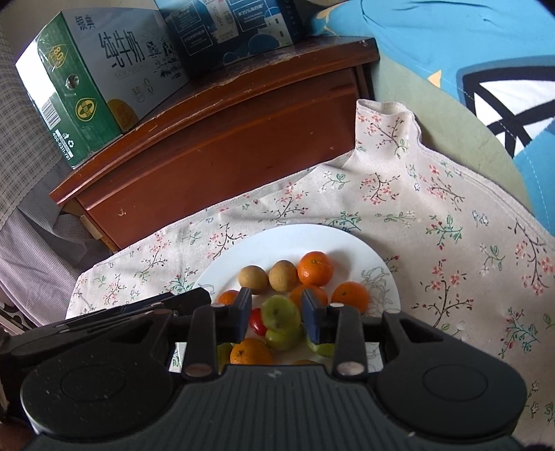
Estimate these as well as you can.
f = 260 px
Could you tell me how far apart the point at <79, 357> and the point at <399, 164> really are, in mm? 330 millimeters
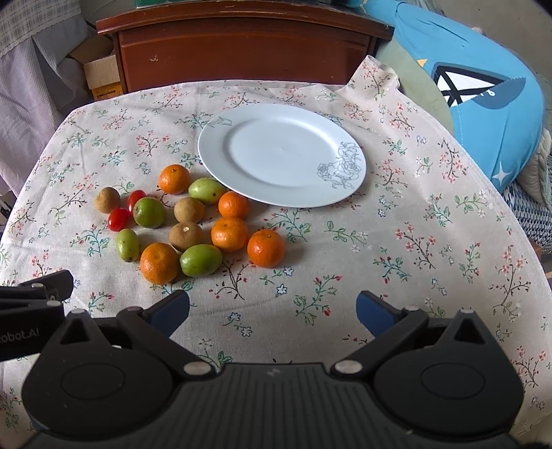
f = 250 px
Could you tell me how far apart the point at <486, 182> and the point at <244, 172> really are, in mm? 276 millimeters
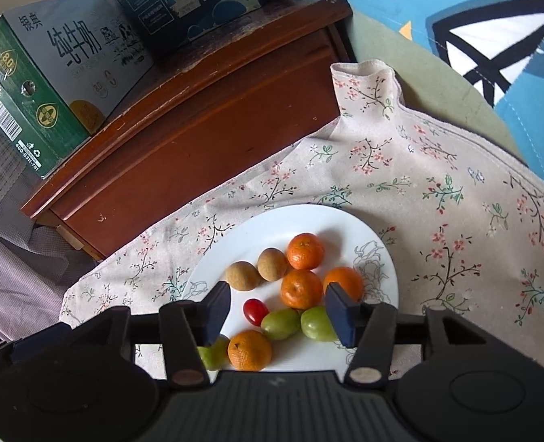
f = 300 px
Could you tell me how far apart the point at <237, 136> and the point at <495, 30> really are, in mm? 295 millimeters
